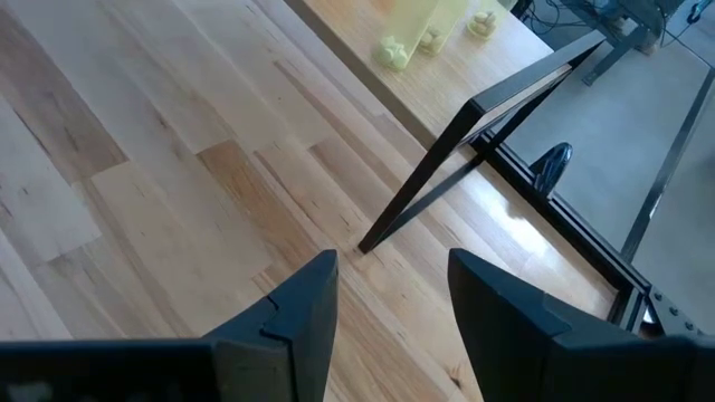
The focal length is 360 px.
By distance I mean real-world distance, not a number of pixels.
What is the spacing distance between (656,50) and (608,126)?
157.9cm

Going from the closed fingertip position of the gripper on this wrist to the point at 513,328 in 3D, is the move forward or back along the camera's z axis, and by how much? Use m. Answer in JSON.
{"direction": "back", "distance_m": 0.040}

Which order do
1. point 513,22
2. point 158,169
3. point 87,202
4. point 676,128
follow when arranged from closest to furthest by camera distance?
point 87,202 < point 158,169 < point 513,22 < point 676,128

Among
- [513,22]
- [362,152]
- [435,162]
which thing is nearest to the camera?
[435,162]

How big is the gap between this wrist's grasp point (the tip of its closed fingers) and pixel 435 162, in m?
0.106

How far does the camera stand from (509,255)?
1.230 feet

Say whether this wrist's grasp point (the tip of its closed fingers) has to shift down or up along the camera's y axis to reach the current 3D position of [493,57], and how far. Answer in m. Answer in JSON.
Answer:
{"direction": "up", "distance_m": 0.128}

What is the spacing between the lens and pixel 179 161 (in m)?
0.302

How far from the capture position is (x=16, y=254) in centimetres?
23.0

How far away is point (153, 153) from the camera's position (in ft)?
0.974

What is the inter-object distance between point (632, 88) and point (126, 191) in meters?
3.247

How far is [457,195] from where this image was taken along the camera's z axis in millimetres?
392

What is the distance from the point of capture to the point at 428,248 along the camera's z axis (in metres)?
0.344

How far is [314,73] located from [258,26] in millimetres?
89

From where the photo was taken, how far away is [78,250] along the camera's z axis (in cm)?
24.3

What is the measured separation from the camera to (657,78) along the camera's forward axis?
2817 mm

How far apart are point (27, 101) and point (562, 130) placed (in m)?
2.235

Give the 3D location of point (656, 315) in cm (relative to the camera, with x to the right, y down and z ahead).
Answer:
(30.5, 11.8, 37.3)

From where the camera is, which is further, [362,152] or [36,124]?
[362,152]

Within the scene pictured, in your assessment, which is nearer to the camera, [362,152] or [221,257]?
[221,257]

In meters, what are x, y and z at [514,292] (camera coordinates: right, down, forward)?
(0.031, 0.019, 0.075)

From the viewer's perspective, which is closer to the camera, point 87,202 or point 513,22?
point 87,202

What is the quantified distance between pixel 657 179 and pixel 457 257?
102.63 inches

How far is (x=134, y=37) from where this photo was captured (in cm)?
35.1

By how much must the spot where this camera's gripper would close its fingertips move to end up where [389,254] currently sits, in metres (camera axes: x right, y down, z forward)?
(0.012, 0.028, 0.217)

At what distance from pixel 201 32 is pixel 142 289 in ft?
0.922

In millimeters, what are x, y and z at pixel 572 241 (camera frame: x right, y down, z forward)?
(241, 45, 414)
